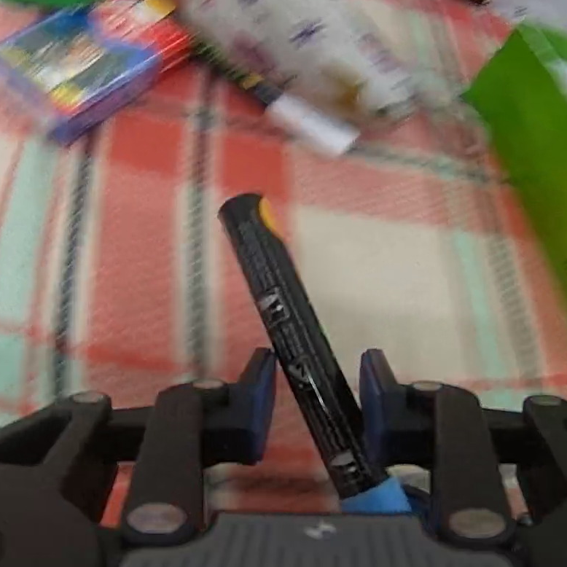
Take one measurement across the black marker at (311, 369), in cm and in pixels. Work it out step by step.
Physical size ≈ 9.1 cm
Edge pixels: (233, 197), (366, 491)
Apparent size = √((366 - 233)² + (491 - 197)²) = 323 px
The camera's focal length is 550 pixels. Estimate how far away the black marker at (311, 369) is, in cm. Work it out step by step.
Distance from the camera = focal length · physical size / apparent size = 550 · 9.1 / 323 = 15.5 cm
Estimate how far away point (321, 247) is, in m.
0.233
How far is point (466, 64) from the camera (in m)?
0.370
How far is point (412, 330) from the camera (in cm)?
22.6
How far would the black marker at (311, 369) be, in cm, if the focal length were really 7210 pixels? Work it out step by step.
Distance from the camera = focal length · physical size / apparent size = 7210 · 9.1 / 323 = 203.1 cm
